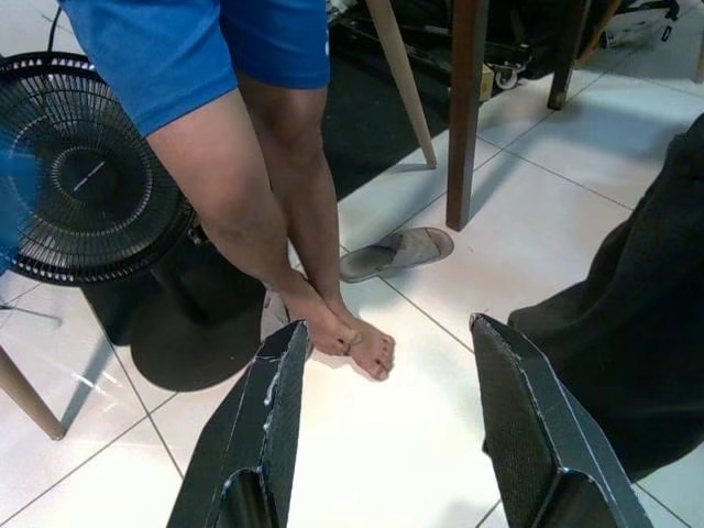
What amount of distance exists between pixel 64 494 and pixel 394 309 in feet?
2.246

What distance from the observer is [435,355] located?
0.866m

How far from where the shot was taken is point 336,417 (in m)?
0.813

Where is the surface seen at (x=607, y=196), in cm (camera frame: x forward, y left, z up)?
(107.9, -60.3, 15.8)

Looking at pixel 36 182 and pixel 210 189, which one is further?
pixel 36 182

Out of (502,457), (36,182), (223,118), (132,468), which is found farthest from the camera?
(132,468)

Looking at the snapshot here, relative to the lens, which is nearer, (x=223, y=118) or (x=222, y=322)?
(x=223, y=118)

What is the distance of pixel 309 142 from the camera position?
658 mm

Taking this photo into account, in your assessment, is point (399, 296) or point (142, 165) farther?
point (399, 296)

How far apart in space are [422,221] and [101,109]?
2.306 feet

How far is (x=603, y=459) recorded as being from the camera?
68 millimetres

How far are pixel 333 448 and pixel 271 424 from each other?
0.760 m

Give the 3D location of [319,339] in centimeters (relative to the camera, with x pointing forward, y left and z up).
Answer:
(82.2, 6.9, -14.2)

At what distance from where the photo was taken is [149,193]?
26.67 inches

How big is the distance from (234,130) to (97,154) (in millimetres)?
286

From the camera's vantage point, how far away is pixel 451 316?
0.917m

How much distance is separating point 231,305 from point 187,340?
114 millimetres

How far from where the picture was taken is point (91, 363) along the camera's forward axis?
3.087 feet

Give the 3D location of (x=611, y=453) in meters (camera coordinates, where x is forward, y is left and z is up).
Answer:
(0.070, -0.040, -0.030)

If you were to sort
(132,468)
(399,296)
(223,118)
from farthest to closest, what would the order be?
(399,296)
(132,468)
(223,118)

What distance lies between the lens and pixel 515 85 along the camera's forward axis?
1413 millimetres

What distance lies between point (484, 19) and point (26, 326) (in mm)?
1148

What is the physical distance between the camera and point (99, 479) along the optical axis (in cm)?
79.1
